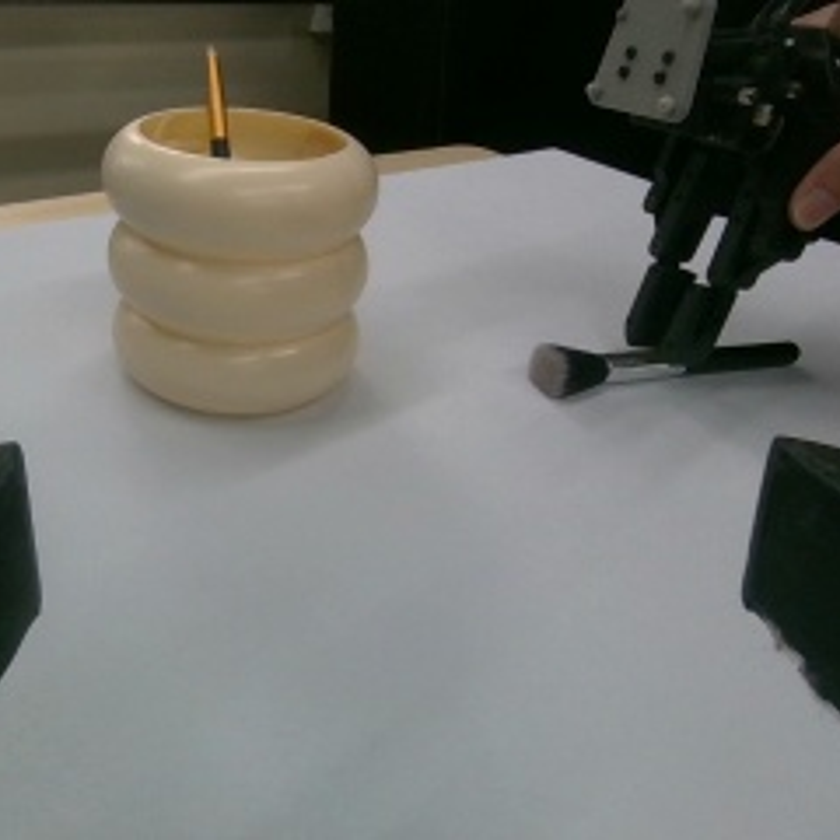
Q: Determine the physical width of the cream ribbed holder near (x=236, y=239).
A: Roughly 96 millimeters.
